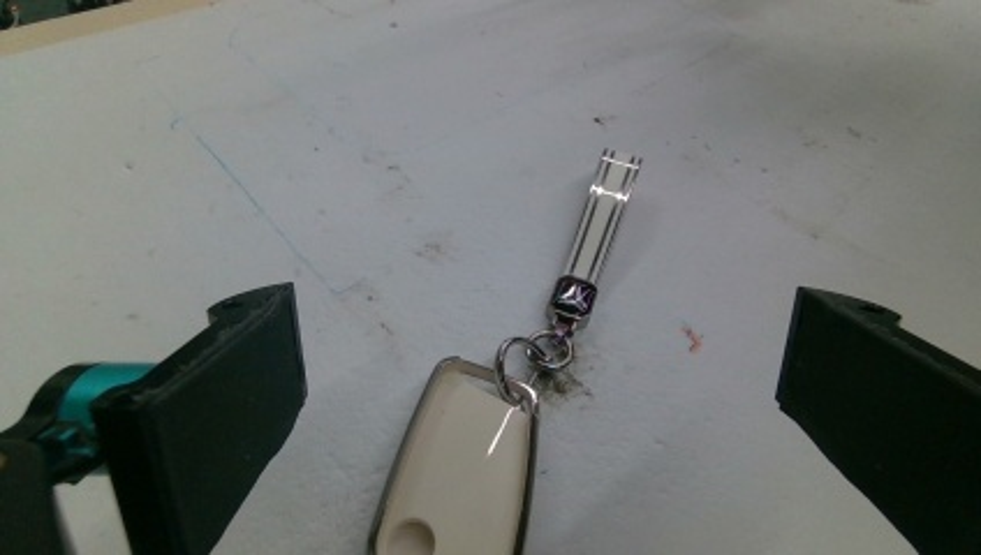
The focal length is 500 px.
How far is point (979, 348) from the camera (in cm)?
19.3
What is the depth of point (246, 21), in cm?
31.8
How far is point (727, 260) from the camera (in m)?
0.21
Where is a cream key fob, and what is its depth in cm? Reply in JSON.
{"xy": [454, 505], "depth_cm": 13.5}
